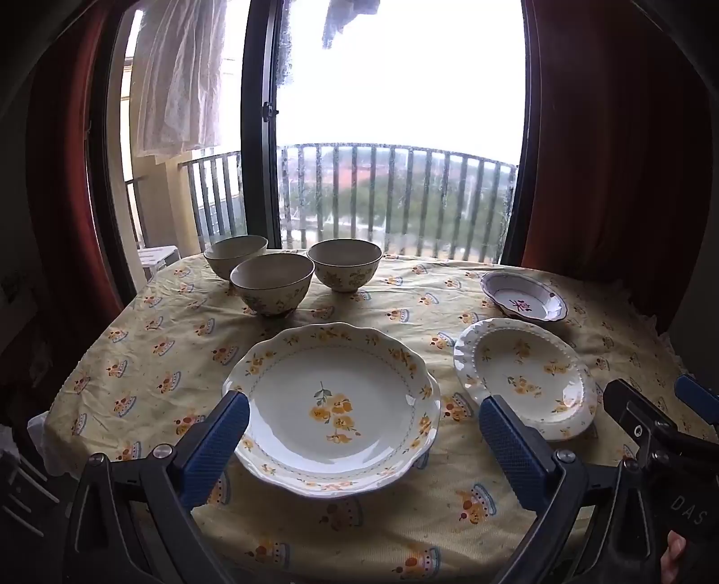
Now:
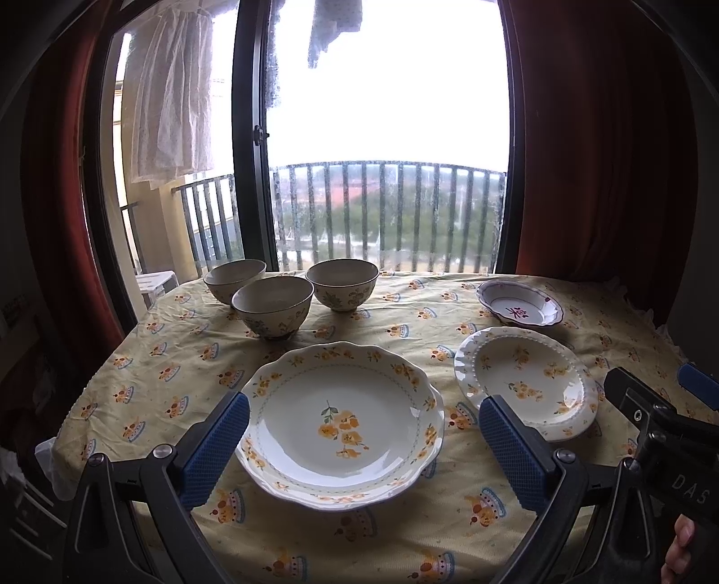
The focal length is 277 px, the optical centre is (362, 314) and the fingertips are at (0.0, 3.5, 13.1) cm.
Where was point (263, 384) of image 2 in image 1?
[256, 362]
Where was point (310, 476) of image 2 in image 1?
[298, 460]
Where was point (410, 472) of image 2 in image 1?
[401, 462]
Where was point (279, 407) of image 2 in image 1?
[272, 387]
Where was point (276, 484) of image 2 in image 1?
[263, 467]
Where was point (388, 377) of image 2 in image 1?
[384, 362]
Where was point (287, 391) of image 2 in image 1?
[281, 370]
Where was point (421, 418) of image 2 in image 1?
[416, 406]
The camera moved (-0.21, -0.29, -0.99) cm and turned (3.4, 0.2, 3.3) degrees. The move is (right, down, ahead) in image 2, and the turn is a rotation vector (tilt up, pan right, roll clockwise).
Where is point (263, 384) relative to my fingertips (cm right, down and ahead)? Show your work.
Match in image 1: (256, 362)
Lens distortion: small
With the camera's turn undone = (256, 362) rotated by (-3.4, -0.2, -3.3) degrees = (257, 385)
Shift in x = 257 - 263 = -6 px, too small to triangulate
Estimated depth ≈ 29.7 cm
Right of the camera ≈ -11.5 cm
Down from the camera ≈ 8.1 cm
Offset = (right, down, depth) - fingertips = (-11.5, 8.1, 29.7) - (0.0, 3.5, 13.1) = (-11.5, 4.6, 16.6) cm
Is that point where the fingertips would close? no
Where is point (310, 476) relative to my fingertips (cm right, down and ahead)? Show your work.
Match in image 1: (298, 460)
Lens distortion: too large to triangulate
Estimated depth ≈ 22.0 cm
Right of the camera ≈ -4.8 cm
Down from the camera ≈ 14.9 cm
Offset = (right, down, depth) - fingertips = (-4.8, 14.9, 22.0) - (0.0, 3.5, 13.1) = (-4.8, 11.4, 8.9) cm
Is that point where the fingertips would close? no
